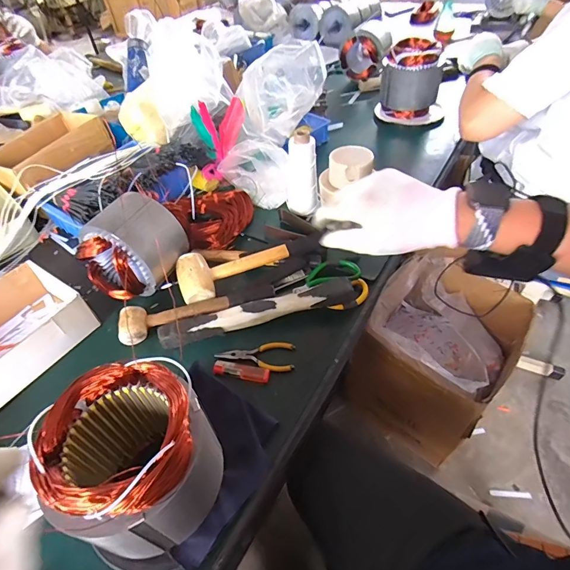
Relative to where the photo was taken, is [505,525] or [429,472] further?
[429,472]

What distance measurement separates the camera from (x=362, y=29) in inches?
50.52

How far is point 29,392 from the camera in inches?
22.01

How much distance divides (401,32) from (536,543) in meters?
2.554

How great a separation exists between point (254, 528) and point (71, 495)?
3.072ft

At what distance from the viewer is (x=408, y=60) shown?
996 mm

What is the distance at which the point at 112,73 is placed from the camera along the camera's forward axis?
5.765ft

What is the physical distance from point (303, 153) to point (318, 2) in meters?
1.535

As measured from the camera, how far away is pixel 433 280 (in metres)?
1.149

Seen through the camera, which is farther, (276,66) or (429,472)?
(429,472)

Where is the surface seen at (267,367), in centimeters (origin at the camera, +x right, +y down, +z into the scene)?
(-2.8, 12.6, 55.4)

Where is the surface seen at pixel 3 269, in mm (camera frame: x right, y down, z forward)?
(-622, -33, 787)

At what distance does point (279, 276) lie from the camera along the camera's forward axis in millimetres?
670

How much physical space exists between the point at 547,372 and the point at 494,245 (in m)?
1.309

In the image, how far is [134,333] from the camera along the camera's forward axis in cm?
58.1

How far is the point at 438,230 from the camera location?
36.0 centimetres

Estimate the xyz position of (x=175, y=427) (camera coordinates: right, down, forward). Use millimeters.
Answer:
(-98, 127, 322)

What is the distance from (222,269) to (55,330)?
283 mm

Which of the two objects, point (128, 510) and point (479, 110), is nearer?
point (128, 510)

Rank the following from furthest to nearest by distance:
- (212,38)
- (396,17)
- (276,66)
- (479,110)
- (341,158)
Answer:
(396,17)
(212,38)
(276,66)
(479,110)
(341,158)

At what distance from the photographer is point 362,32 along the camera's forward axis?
1.286 meters

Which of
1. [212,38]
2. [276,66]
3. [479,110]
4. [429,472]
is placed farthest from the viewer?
[212,38]

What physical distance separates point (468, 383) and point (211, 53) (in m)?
0.998
